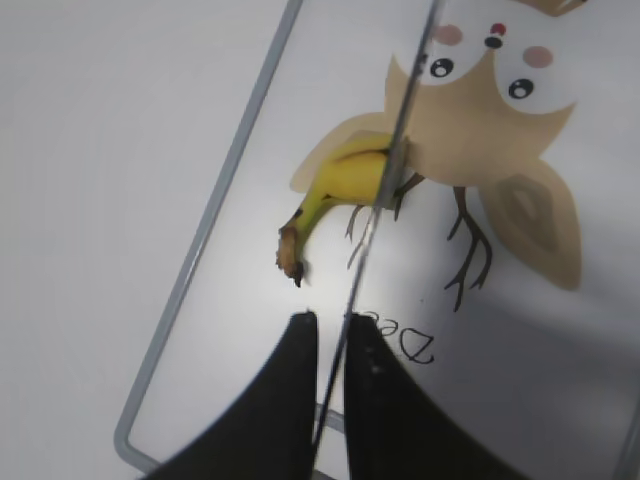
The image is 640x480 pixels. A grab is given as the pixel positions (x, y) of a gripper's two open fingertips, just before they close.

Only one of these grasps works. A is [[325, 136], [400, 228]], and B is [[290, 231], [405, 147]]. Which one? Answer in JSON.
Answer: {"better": "A", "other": "slips"}

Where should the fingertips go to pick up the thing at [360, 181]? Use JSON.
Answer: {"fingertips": [[312, 133], [383, 251]]}

